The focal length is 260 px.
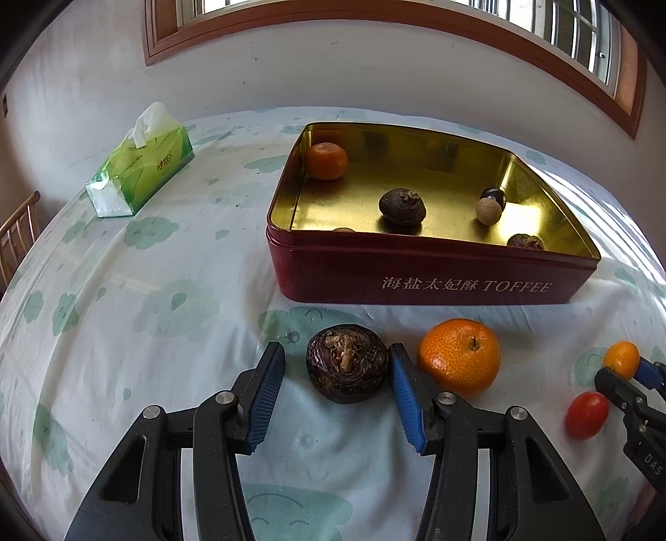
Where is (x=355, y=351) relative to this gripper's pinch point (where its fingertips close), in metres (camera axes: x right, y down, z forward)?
(0.009, -0.005, -0.026)

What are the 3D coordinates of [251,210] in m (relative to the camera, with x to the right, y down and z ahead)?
(-0.071, -0.060, 0.203)

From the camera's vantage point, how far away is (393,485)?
0.086m

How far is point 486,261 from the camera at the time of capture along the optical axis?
11.6cm

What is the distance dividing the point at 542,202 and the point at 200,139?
495mm

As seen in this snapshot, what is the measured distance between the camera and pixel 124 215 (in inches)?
8.36

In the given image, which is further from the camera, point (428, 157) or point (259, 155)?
point (259, 155)

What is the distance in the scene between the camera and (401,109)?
49.9cm

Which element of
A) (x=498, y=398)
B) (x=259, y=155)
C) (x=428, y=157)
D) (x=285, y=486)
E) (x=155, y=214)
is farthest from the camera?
(x=259, y=155)

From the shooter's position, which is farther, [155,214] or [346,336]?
[155,214]

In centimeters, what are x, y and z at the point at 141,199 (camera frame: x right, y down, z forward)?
(-21.4, -9.2, 21.4)

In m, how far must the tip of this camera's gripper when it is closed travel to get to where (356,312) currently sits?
0.026

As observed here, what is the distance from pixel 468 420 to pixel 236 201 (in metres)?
0.231

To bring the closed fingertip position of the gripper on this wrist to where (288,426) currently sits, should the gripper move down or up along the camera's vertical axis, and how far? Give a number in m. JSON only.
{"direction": "down", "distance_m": 0.033}

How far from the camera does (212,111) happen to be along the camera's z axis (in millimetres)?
539

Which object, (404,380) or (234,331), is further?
(234,331)

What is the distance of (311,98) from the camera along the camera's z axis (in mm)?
506

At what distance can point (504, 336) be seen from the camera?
0.433 ft

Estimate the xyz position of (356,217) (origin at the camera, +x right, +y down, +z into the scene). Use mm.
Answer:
(17, -51, 198)

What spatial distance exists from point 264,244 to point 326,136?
13.6 cm

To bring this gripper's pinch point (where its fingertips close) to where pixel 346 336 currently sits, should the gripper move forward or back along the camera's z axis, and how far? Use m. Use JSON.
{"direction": "back", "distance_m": 0.021}

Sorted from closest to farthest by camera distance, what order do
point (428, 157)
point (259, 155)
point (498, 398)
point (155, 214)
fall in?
point (498, 398) < point (155, 214) < point (428, 157) < point (259, 155)

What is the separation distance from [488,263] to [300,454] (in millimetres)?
131

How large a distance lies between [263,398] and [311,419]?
34 millimetres

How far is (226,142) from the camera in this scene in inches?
12.60

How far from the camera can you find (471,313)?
14.3cm
